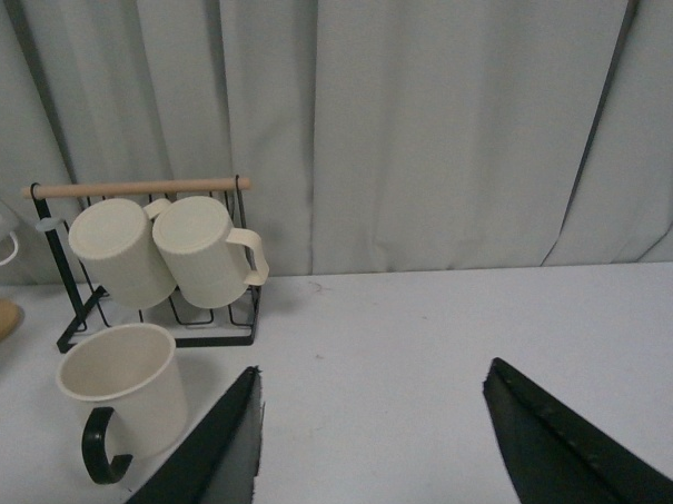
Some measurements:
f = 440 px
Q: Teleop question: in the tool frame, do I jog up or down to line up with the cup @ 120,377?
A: down
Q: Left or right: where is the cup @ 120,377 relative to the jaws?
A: left
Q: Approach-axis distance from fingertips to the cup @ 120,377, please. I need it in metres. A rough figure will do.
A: around 0.23m
